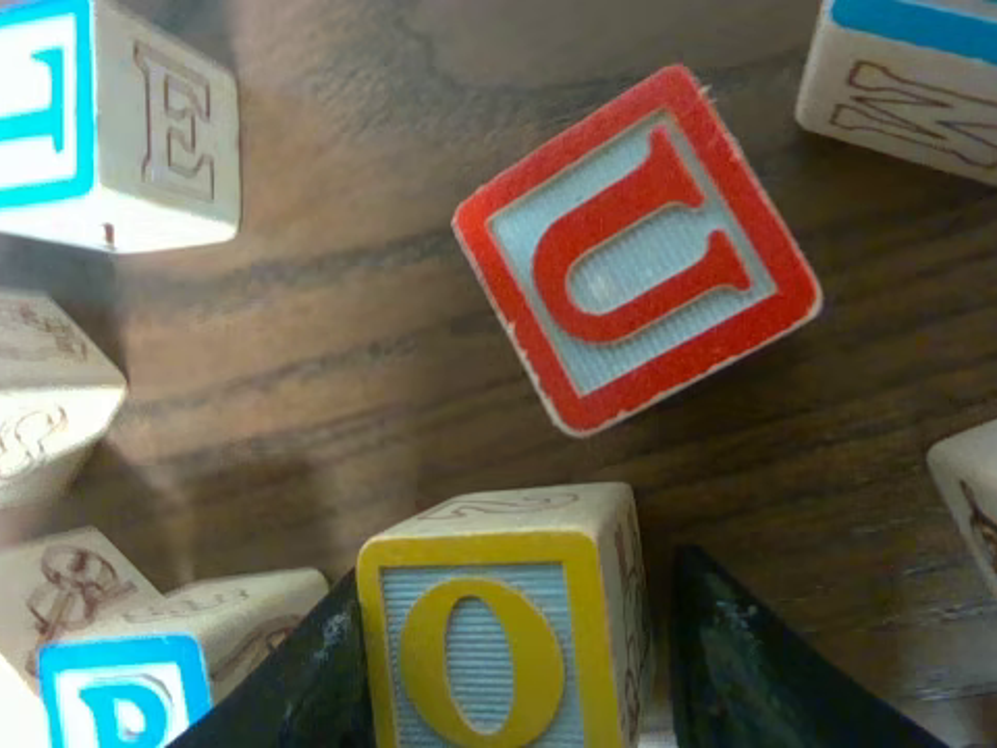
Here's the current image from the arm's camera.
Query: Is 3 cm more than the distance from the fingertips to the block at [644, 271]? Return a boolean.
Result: false
